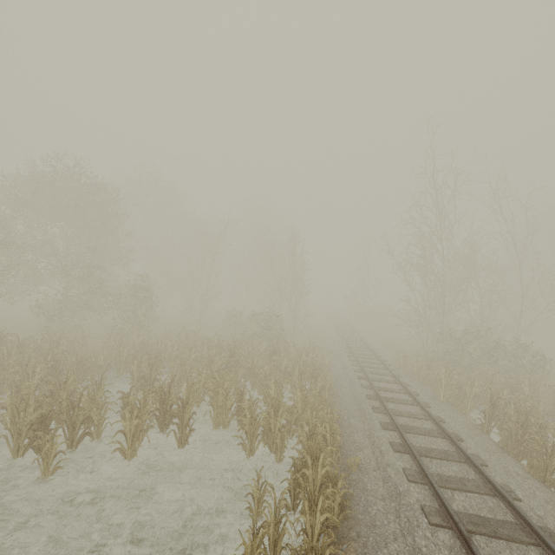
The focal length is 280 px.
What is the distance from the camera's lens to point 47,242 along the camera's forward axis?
19.3m

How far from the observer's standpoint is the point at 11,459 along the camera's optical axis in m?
7.46

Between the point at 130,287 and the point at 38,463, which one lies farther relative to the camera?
the point at 130,287

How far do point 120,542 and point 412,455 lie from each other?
7.22m

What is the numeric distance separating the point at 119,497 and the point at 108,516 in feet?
1.71

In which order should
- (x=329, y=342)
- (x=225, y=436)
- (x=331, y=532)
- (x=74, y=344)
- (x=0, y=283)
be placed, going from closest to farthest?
(x=331, y=532)
(x=225, y=436)
(x=74, y=344)
(x=0, y=283)
(x=329, y=342)

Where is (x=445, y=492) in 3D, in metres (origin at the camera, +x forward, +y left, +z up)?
(6.47, -3.91, -5.02)

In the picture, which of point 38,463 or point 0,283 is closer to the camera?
point 38,463

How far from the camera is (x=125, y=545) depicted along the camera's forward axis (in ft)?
18.2

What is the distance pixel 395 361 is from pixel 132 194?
108 feet

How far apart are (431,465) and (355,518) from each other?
3.07 metres

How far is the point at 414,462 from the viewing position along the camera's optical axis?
7406mm

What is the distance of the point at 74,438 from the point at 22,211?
1614 centimetres

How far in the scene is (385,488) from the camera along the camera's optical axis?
6.64 m

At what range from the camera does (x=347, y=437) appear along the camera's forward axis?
879 cm

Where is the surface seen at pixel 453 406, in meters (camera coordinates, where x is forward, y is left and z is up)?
(12.66, -8.05, -5.87)

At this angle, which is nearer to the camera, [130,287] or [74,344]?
[74,344]

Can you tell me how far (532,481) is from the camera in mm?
7426

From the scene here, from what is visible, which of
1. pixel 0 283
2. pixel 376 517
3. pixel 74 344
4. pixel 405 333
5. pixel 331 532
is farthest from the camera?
pixel 405 333

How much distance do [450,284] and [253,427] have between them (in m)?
24.2

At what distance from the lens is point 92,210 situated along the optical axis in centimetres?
1933

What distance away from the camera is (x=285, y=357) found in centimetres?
1388
